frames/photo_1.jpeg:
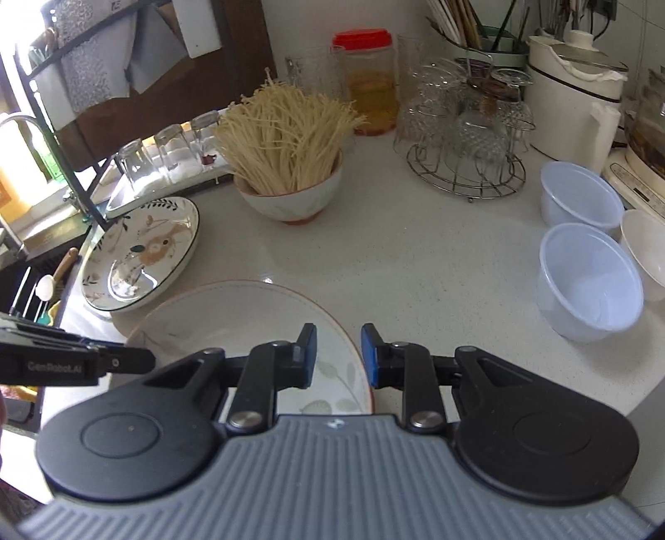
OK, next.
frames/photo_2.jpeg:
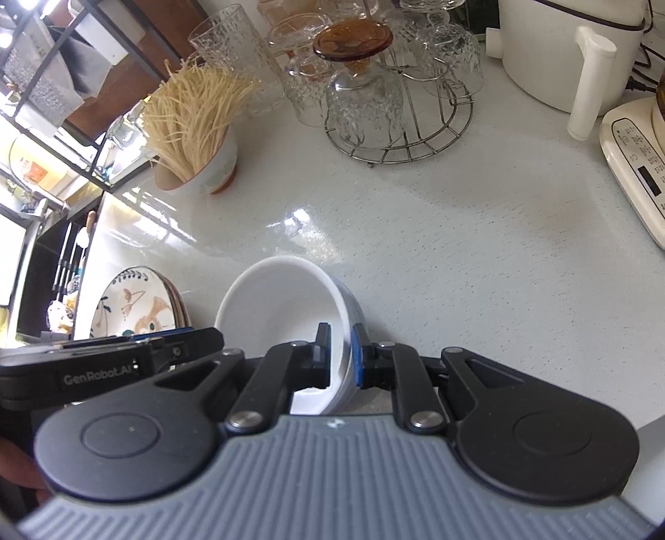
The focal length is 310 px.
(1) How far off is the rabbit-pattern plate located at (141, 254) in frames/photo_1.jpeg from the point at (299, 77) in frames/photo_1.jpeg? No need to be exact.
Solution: 30 cm
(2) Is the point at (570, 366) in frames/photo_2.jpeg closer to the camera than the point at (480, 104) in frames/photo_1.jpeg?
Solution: Yes
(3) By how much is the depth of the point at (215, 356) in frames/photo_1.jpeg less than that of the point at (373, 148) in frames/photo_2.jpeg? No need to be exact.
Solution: 21 cm
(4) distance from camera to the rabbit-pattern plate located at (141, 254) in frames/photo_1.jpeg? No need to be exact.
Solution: 34 cm
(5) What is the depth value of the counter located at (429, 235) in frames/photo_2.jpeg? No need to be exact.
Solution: 26 cm
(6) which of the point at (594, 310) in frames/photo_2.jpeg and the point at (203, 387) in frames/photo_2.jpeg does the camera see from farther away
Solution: The point at (594, 310) in frames/photo_2.jpeg
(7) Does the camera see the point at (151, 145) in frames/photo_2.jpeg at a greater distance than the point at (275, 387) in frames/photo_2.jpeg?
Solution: Yes
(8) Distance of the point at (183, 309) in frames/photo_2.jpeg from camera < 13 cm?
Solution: No
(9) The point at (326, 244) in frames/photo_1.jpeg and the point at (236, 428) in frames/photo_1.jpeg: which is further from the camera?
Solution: The point at (326, 244) in frames/photo_1.jpeg
